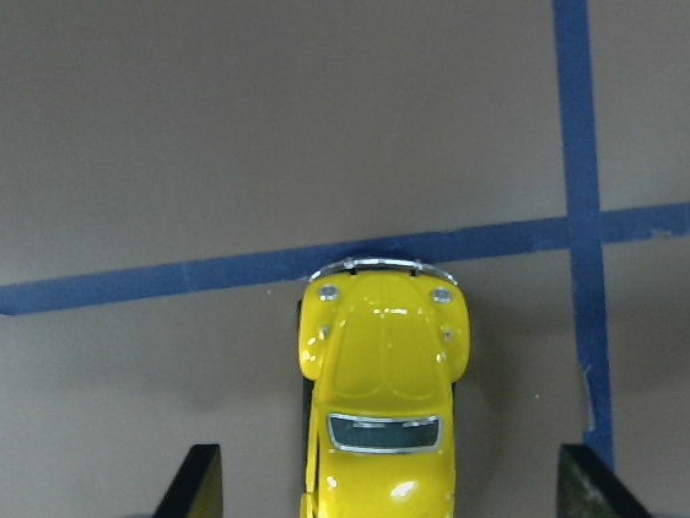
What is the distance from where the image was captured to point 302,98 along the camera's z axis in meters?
0.17

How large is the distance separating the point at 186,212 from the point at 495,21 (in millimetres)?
107

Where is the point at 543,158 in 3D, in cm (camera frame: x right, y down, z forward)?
(5.9, -3.0, 16.9)

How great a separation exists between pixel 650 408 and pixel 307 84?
148 mm

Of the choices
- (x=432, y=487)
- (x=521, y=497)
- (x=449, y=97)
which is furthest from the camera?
(x=521, y=497)

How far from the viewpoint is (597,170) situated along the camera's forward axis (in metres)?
0.17

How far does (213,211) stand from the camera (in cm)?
17.0

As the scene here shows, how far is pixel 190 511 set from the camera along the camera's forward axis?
0.12 meters

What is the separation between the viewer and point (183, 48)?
0.534 feet

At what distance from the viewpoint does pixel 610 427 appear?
0.18 m

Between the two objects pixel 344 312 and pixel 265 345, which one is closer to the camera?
pixel 344 312

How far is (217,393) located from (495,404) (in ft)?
0.29

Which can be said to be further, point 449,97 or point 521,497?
point 521,497

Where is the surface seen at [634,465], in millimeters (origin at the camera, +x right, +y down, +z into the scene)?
(94, 67, 185)

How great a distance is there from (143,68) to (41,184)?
1.83 inches

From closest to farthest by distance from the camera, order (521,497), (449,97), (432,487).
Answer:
(432,487) → (449,97) → (521,497)

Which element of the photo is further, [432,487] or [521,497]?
[521,497]

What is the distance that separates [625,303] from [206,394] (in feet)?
0.44

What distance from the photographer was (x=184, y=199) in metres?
0.17

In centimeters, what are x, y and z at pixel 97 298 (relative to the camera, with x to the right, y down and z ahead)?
(-7.6, 1.2, 17.4)

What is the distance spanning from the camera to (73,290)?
174 millimetres

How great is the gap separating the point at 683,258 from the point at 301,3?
138 millimetres

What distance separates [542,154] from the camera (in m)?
0.17
